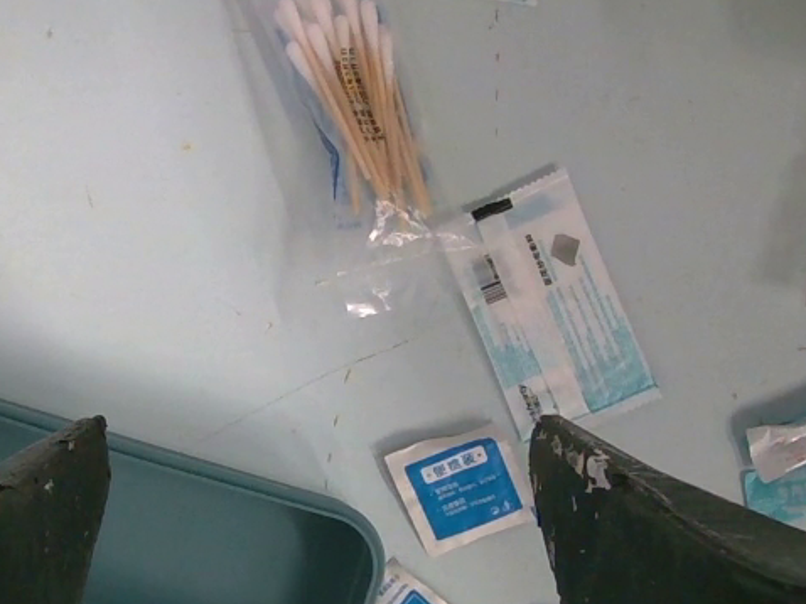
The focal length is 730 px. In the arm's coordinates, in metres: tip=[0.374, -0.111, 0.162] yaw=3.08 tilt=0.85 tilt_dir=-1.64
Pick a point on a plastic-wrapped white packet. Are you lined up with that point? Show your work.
Plastic-wrapped white packet: pixel (459, 481)
Going straight down, the gripper lands at: (318, 383)
Gap right in the picture ≈ 0.058 m
Gap up in the picture ≈ -0.041 m
Picture right, in the arm's axes = (cos(yaw), sin(yaw)) = (cos(3.08), sin(3.08)) = (-0.998, 0.062)
Picture up, in the arm's axes = (-sin(yaw), cos(yaw)) = (-0.062, -0.998)
Move = gap right × picture right + gap up × picture up = 0.058 × (-0.998, 0.062) + (-0.041) × (-0.062, -0.998) = (-0.055, 0.045) m
Goal = tip + move = (0.374, -0.111) + (-0.055, 0.045) = (0.319, -0.066) m
Distance to move = √((-0.055)² + 0.045²) = 0.071 m
Lined up (within 0.02 m)? 0.071 ≥ 0.02, so no
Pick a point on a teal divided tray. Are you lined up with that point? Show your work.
Teal divided tray: pixel (236, 569)
Going straight down, the gripper lands at: (318, 383)
Gap right in the picture ≈ -0.034 m
Gap up in the picture ≈ -0.077 m
Picture right, in the arm's axes = (cos(yaw), sin(yaw)) = (cos(3.08), sin(3.08)) = (-0.998, 0.062)
Picture up, in the arm's axes = (-sin(yaw), cos(yaw)) = (-0.062, -0.998)
Move = gap right × picture right + gap up × picture up = -0.034 × (-0.998, 0.062) + (-0.077) × (-0.062, -0.998) = (0.039, 0.075) m
Goal = tip + move = (0.374, -0.111) + (0.039, 0.075) = (0.413, -0.036) m
Distance to move = √(0.039² + 0.075²) = 0.085 m
Lined up (within 0.02 m)? 0.085 ≥ 0.02, so no
